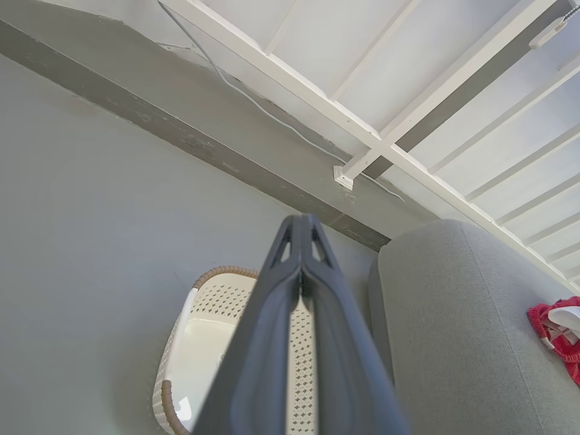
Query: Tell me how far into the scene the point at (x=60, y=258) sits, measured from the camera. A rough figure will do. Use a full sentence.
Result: The point at (x=60, y=258) has a depth from the camera of 44 centimeters.
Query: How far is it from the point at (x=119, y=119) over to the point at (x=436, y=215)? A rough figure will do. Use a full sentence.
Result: The actual distance between the point at (x=119, y=119) and the point at (x=436, y=215) is close to 118 centimeters.
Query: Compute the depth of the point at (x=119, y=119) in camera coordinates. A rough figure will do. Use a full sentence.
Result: Relative to the camera, the point at (x=119, y=119) sits at a depth of 64 centimeters.
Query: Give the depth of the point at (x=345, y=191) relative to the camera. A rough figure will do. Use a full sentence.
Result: The z-distance from the camera to the point at (x=345, y=191) is 90 centimeters.
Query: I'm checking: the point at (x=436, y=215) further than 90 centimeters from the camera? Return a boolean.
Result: True
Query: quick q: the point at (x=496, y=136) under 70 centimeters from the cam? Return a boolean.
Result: False
